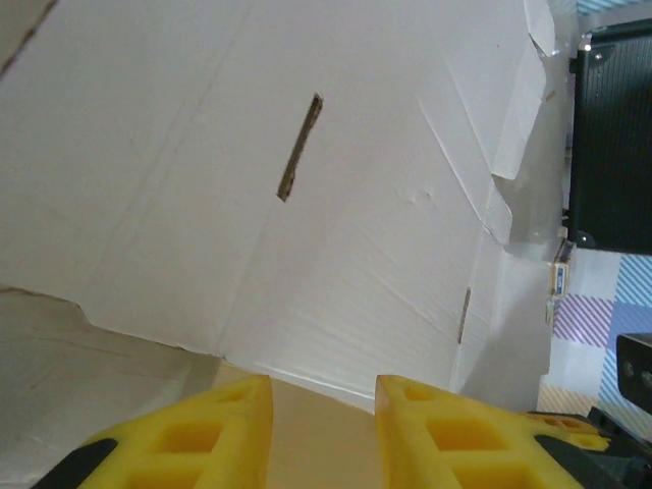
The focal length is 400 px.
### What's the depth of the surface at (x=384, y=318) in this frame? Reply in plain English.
Estimated at 20.2 cm.

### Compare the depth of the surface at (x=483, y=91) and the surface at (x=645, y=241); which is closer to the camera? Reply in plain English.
The closer one is the surface at (x=483, y=91).

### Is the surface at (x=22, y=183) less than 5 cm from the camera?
Nope

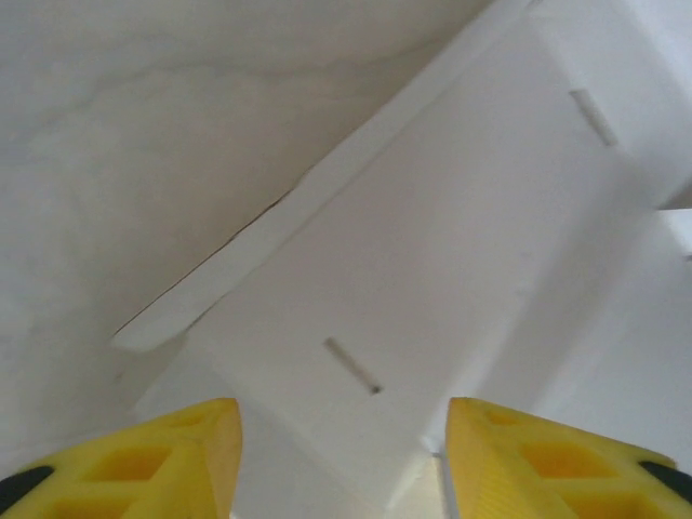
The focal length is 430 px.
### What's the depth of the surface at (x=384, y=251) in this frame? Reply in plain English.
Estimated at 21.9 cm.

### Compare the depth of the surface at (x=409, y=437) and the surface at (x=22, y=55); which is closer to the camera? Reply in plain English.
The closer one is the surface at (x=22, y=55).

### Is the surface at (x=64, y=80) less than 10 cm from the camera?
Nope

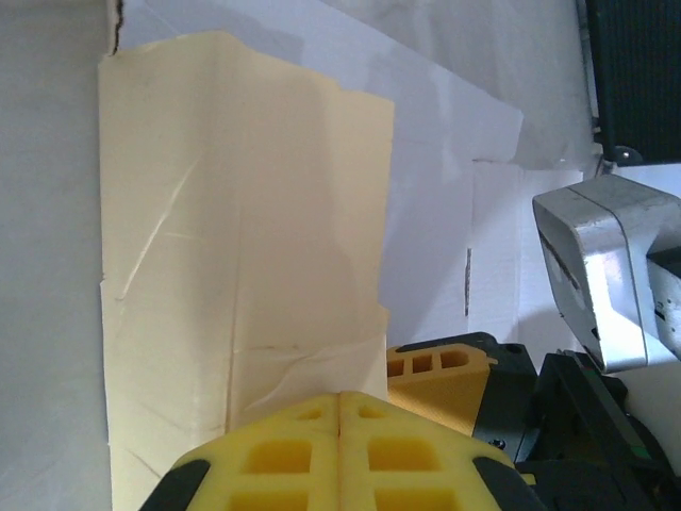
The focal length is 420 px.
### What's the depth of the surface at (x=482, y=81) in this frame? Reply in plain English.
Estimated at 24.8 cm.

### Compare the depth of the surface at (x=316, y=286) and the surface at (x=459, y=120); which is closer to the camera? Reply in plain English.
The closer one is the surface at (x=316, y=286).

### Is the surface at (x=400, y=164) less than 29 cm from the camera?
Yep

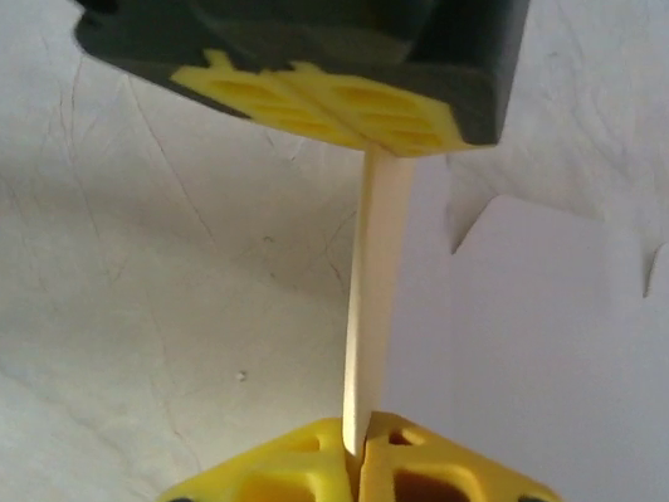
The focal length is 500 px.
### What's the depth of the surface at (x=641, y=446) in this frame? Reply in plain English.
Estimated at 26.3 cm.

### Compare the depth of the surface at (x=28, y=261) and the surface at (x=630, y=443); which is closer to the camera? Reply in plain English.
The closer one is the surface at (x=28, y=261).

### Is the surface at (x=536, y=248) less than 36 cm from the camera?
Yep

